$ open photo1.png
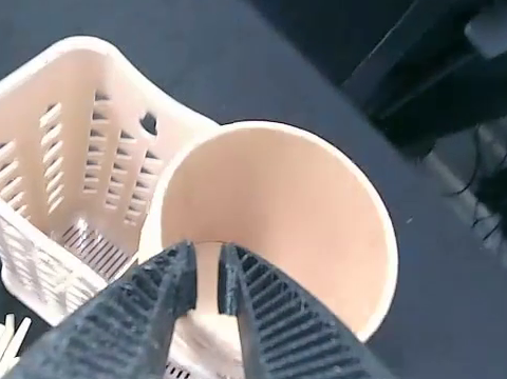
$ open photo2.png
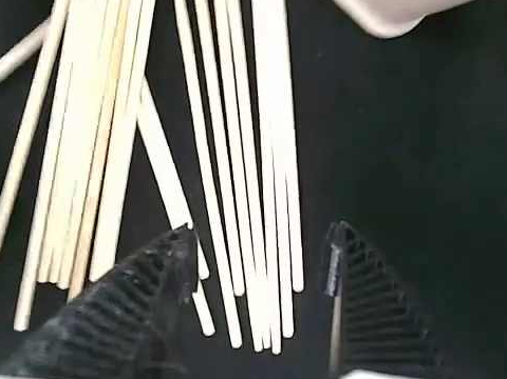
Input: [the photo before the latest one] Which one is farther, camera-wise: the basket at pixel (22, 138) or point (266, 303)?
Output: the basket at pixel (22, 138)
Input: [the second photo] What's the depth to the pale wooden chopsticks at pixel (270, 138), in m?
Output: ~0.240 m
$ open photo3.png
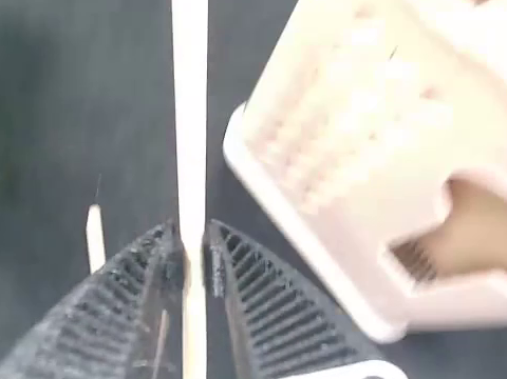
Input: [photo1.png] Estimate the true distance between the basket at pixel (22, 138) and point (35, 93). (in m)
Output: ~0.024 m
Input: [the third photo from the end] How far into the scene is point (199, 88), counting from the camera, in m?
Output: ~0.363 m
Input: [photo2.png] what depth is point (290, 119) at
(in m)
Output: ~0.239 m
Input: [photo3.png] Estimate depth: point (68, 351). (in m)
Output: ~0.084 m
